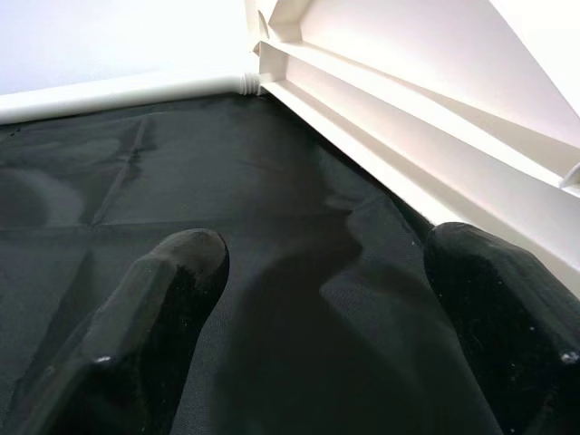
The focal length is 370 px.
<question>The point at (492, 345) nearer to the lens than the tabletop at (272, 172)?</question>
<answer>Yes.</answer>
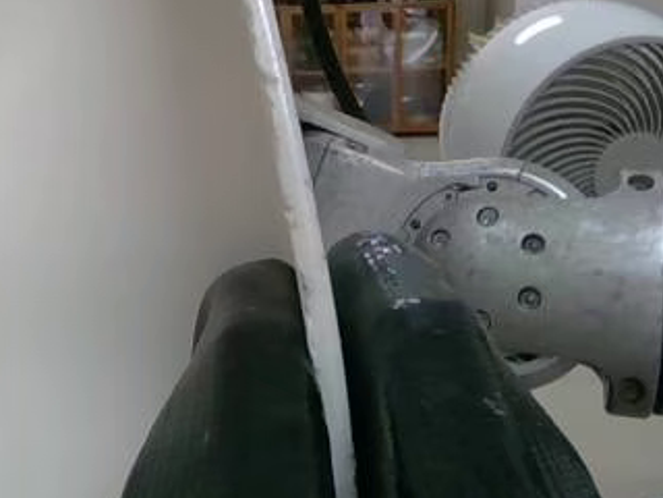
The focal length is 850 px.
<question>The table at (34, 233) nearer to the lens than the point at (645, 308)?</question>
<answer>Yes.</answer>
